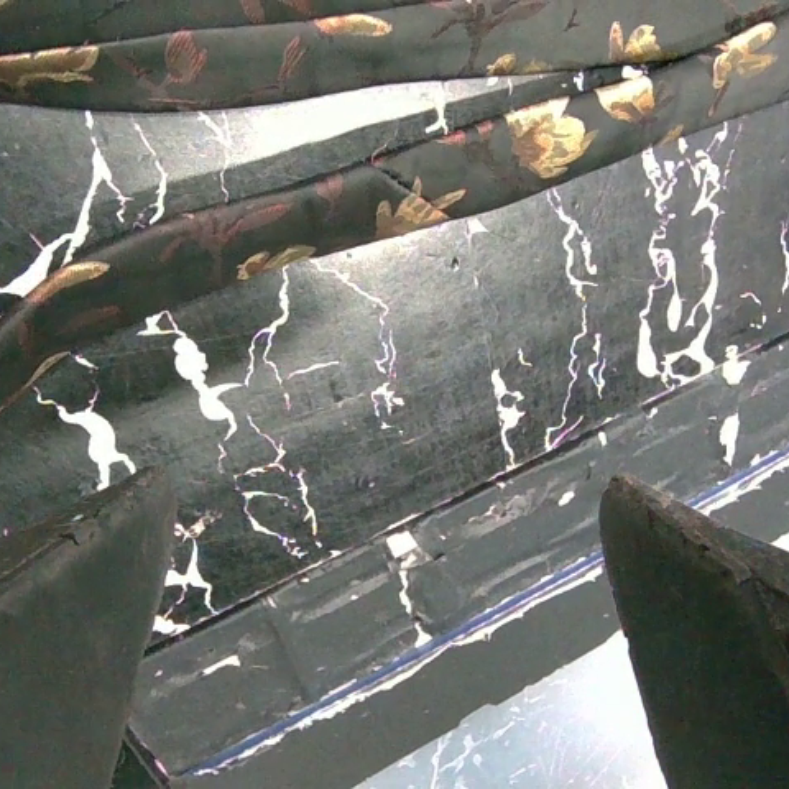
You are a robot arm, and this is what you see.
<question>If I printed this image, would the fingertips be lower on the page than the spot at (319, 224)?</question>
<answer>Yes.</answer>
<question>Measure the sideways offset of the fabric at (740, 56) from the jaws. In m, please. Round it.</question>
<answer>Estimate: 0.11m right.</answer>
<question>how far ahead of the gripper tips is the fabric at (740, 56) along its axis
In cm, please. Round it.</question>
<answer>Roughly 14cm ahead of the tips.</answer>
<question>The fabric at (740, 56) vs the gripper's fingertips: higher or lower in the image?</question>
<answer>The fabric at (740, 56) is higher in the image.</answer>
